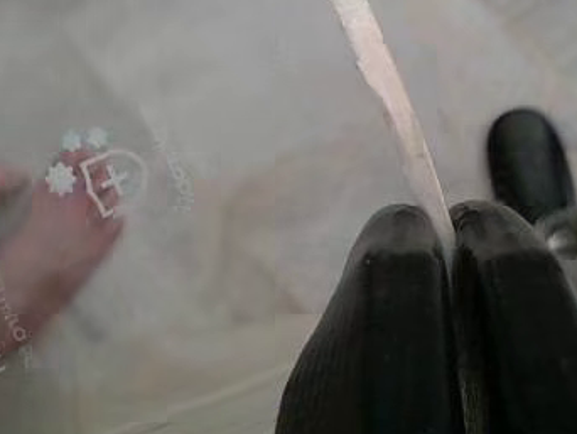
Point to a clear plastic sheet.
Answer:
(98, 162)

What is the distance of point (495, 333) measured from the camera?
0.065 m

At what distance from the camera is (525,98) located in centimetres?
60.8

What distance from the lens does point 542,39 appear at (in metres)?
0.598

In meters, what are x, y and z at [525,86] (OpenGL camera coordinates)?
(0.219, 0.120, -0.607)

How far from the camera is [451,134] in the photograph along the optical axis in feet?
2.072

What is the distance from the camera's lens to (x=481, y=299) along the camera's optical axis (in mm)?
71

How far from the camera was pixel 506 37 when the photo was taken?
0.606 meters

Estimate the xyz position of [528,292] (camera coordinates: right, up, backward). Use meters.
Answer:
(0.025, -0.008, -0.068)

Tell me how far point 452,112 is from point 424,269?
0.582 m

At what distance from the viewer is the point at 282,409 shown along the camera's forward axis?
0.232 feet

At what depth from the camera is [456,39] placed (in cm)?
61.9
